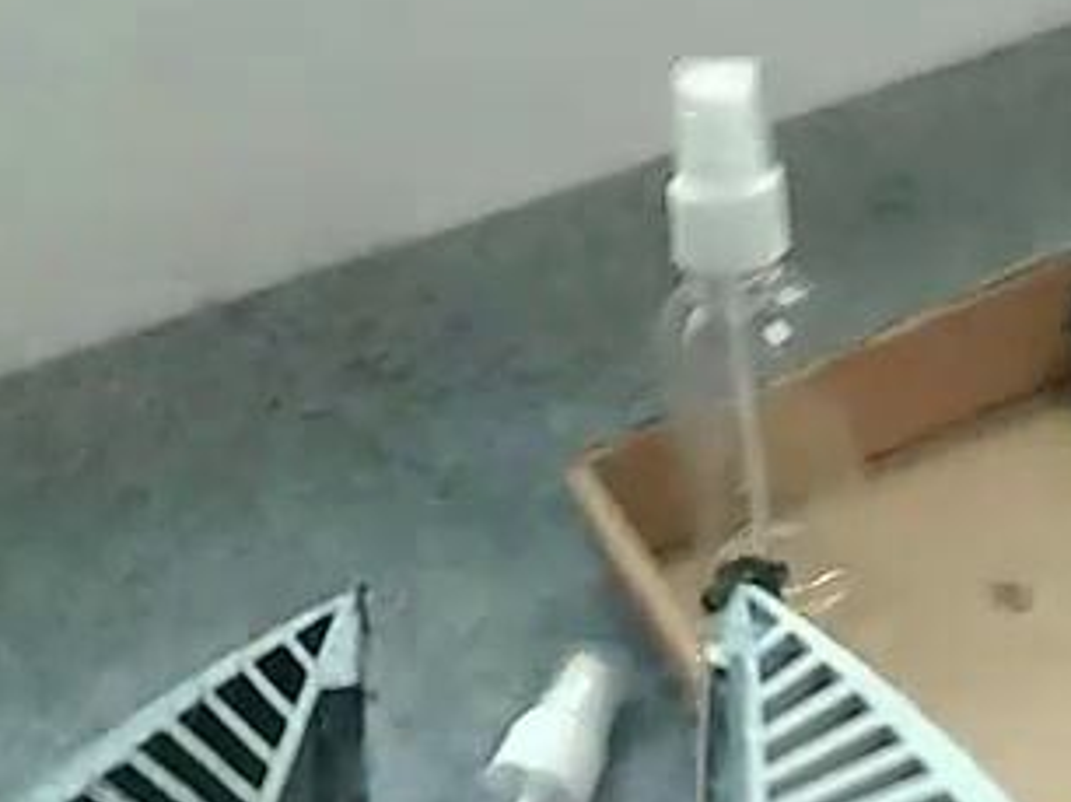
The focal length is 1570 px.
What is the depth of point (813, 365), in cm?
35.3
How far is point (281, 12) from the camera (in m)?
0.51
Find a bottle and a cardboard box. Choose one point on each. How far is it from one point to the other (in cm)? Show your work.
Bottle: pixel (771, 460), depth: about 35.7 cm
Cardboard box: pixel (988, 604), depth: about 37.1 cm
Offset in the image plane: about 6.4 cm
Depth offset = 37.1 - 35.7 = 1.4 cm
Total distance = sqrt(offset in the image plane^2 + depth offset^2) = sqrt(6.4^2 + 1.4^2) = 6.6 cm
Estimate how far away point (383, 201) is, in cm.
55.3
